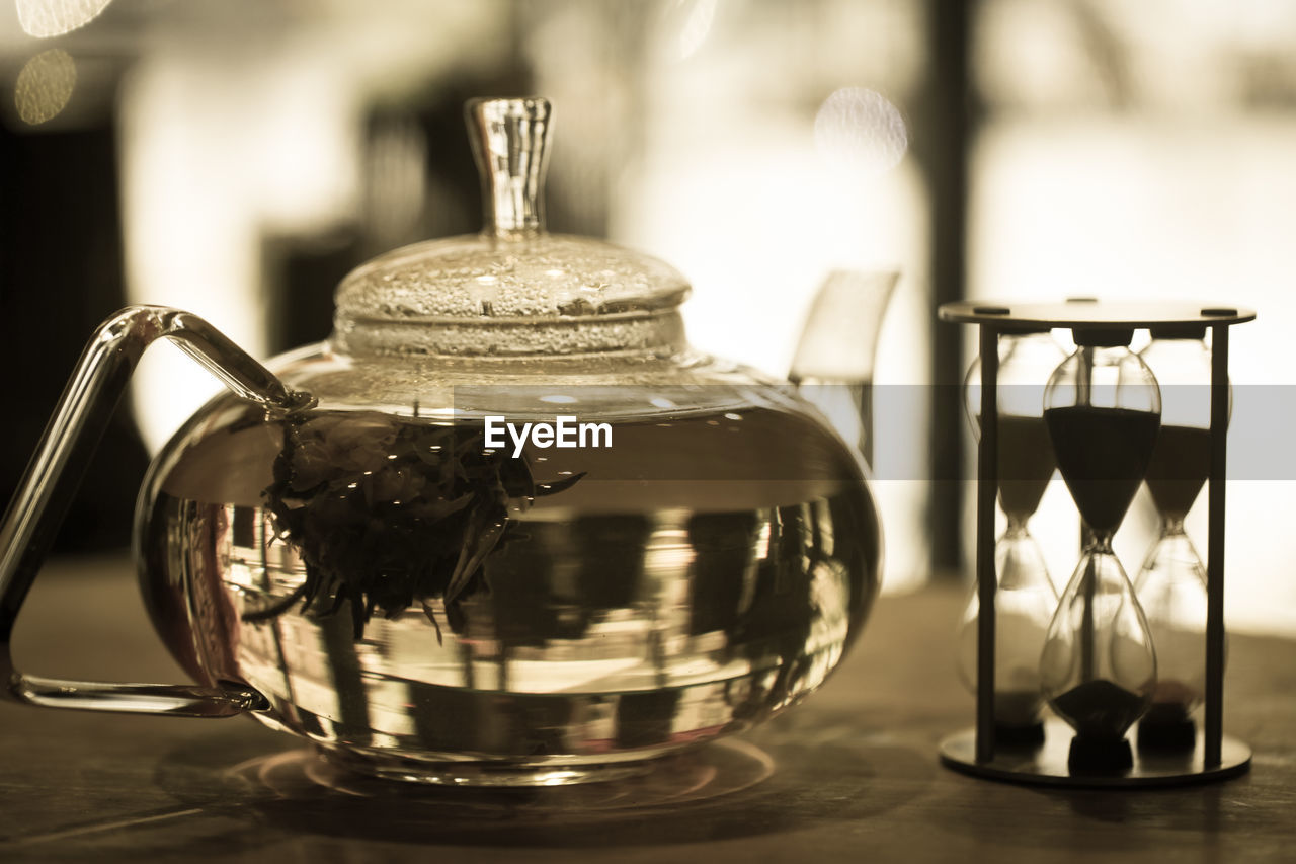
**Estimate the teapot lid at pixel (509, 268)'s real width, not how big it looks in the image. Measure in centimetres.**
approx. 6.7 centimetres

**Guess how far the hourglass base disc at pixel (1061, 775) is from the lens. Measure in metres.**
approx. 0.491 metres

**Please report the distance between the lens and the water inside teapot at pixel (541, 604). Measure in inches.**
approx. 17.5 inches

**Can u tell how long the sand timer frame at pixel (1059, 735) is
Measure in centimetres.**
approx. 9.6 centimetres

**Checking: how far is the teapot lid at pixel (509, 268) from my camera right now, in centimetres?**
approx. 48.0 centimetres

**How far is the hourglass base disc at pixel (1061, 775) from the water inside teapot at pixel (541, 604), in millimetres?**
approx. 118 millimetres

